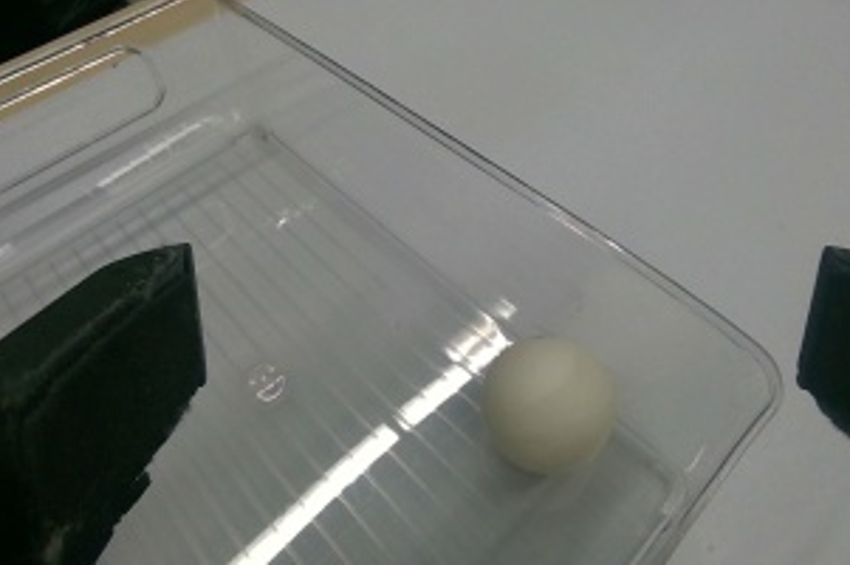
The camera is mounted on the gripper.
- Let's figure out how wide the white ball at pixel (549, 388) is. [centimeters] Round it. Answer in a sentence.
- Width-wise, the white ball at pixel (549, 388) comes in at 4 centimeters.
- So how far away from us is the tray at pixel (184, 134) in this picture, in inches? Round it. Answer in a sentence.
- The distance between the lens and the tray at pixel (184, 134) is 12 inches.
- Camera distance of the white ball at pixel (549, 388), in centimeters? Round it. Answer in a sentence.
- From the viewpoint of this photo, the white ball at pixel (549, 388) is 17 centimeters away.
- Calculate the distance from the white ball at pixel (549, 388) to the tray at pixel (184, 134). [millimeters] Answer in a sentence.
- The distance of the white ball at pixel (549, 388) from the tray at pixel (184, 134) is about 237 millimeters.
